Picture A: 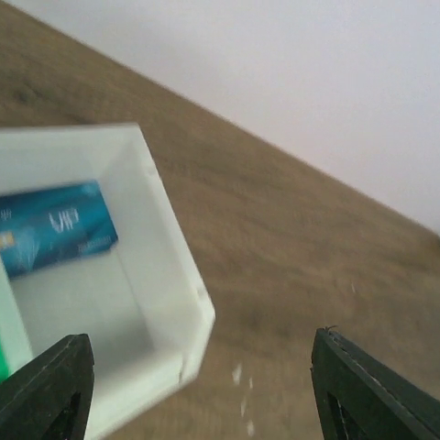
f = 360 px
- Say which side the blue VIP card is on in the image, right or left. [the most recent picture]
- Left.
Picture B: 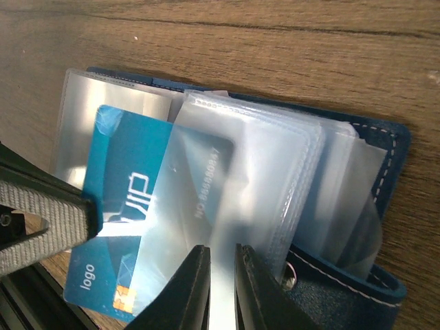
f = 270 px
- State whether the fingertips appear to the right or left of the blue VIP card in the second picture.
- Right.
